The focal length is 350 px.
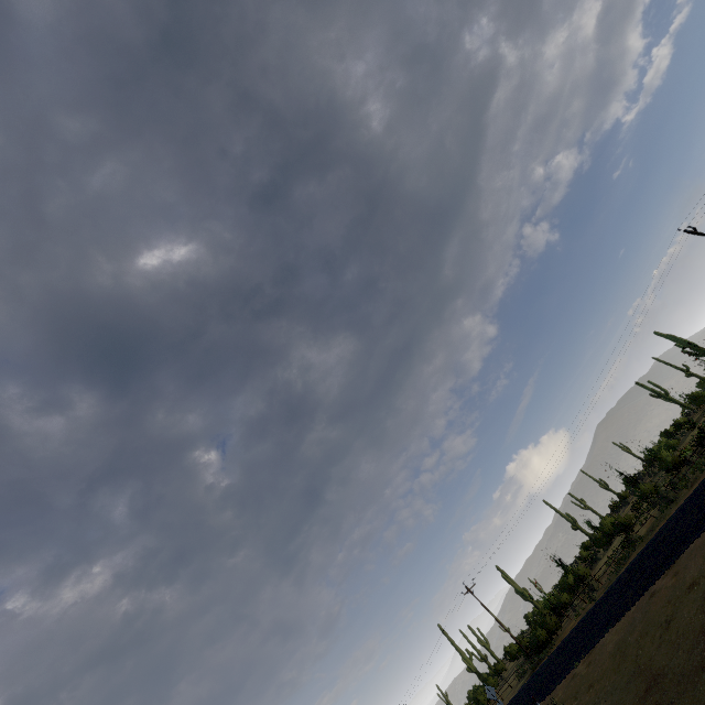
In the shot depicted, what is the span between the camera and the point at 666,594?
569 inches

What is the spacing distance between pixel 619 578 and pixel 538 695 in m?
9.36

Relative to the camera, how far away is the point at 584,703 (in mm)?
15102

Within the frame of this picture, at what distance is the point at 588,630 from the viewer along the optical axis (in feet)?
72.8

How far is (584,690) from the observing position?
16.1 meters

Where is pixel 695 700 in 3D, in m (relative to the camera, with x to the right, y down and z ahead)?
(8.49, 8.60, 8.72)

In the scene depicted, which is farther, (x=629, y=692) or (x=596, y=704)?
(x=596, y=704)

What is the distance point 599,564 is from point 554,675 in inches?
861

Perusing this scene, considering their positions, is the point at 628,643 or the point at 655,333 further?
the point at 655,333

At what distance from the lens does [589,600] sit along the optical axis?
28.1 m

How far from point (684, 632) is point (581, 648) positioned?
1335 cm

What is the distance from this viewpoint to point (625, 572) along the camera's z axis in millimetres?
23922

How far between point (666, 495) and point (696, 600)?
55.5 feet

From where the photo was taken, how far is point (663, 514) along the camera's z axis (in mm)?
24734

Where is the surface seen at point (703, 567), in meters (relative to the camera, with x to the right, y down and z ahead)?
(12.92, 7.93, 12.98)

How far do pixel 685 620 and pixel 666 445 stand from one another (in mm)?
40846

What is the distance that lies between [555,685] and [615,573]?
9881mm

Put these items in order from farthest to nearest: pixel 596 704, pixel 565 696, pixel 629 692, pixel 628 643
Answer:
pixel 565 696
pixel 628 643
pixel 596 704
pixel 629 692

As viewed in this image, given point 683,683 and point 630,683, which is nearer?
point 683,683

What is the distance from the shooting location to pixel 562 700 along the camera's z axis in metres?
17.8

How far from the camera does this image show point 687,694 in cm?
914

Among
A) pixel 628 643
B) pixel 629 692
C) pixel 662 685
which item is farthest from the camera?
pixel 628 643

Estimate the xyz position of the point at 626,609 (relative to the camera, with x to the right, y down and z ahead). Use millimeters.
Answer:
(13772, 12941, 17734)
